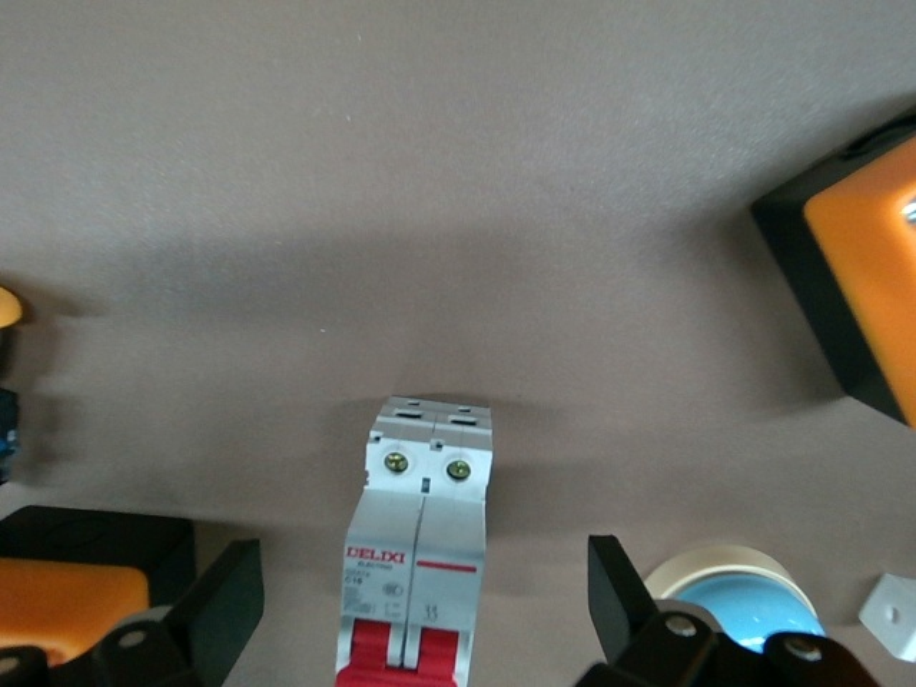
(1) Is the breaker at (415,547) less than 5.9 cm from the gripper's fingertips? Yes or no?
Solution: yes
